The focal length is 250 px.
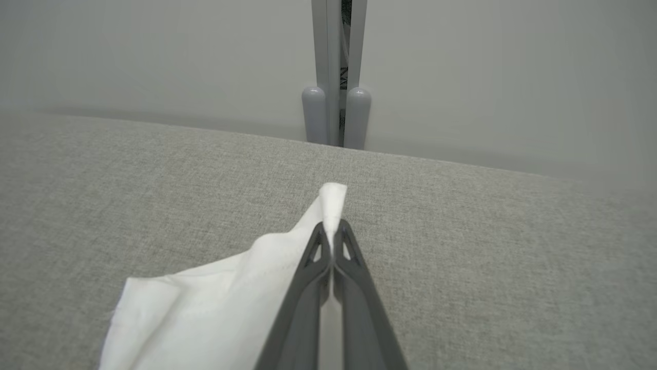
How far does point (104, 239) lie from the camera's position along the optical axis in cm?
11.7

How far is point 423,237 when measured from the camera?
4.75 inches

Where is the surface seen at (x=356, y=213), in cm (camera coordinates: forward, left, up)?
(13.0, -1.5, -0.4)

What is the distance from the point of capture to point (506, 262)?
11.2 centimetres

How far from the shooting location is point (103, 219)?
0.124 meters

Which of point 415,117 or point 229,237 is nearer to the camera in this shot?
point 229,237

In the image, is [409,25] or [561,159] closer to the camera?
[409,25]

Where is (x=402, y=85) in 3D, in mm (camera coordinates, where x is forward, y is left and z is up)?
(376, -112, 181)

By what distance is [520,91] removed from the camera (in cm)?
33.8

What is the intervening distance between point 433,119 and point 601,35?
0.683ft

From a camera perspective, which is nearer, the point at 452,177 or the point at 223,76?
the point at 452,177

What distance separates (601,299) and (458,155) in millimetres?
395

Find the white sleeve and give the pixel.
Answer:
(215, 298)

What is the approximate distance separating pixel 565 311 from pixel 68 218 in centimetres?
23.4

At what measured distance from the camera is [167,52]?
1.303 ft

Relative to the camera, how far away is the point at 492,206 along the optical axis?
135 millimetres

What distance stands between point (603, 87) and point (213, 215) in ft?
1.560

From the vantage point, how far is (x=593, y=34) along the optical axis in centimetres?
26.3
